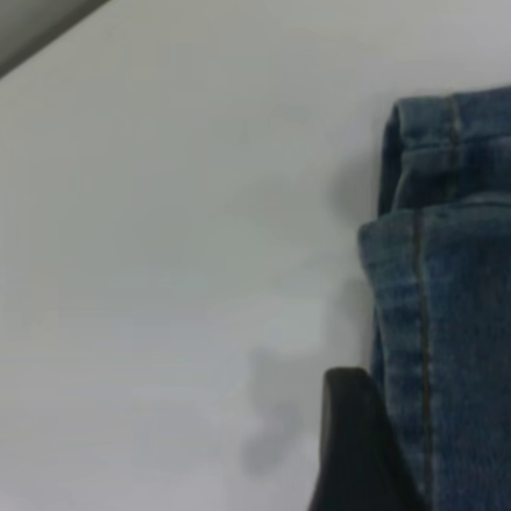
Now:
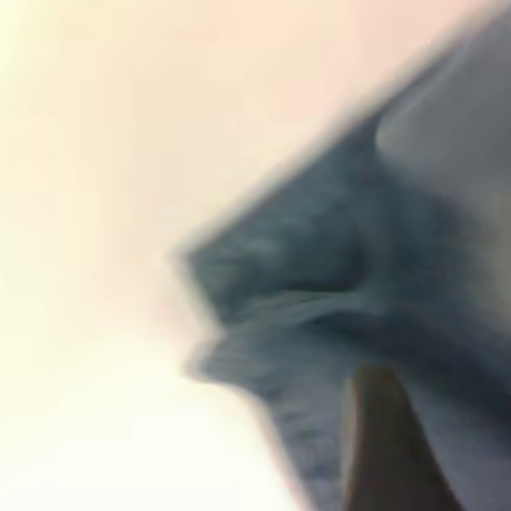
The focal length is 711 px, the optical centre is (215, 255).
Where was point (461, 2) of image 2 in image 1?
out of view
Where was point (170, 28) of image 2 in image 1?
out of view
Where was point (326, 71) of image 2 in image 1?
out of view
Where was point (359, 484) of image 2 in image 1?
on the gripper
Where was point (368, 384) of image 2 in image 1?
on the gripper
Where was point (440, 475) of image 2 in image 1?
on the gripper
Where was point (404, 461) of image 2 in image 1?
on the gripper
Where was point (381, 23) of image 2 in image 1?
out of view
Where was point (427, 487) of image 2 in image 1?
on the gripper
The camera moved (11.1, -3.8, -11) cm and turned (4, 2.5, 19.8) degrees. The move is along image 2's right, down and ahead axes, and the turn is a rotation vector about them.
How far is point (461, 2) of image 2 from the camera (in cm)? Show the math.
Match in image 1: out of view, so can't triangulate
Estimated depth: about 28.7 cm
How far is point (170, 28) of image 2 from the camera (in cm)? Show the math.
Match in image 1: out of view, so can't triangulate
Estimated depth: about 33.2 cm
